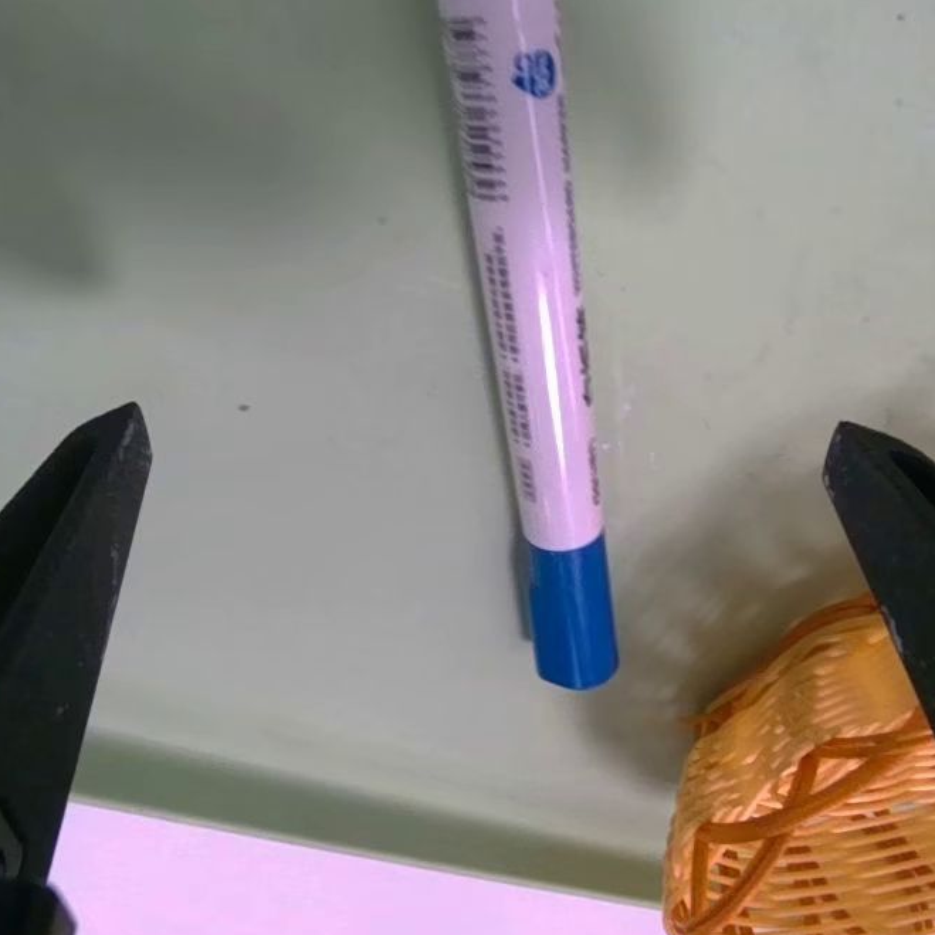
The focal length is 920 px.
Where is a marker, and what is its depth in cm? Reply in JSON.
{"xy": [538, 331], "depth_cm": 15.3}
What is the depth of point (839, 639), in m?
0.205
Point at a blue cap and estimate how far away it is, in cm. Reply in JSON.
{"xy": [569, 575], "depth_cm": 18.1}
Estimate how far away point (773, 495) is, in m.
0.197
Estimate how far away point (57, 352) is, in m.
0.146
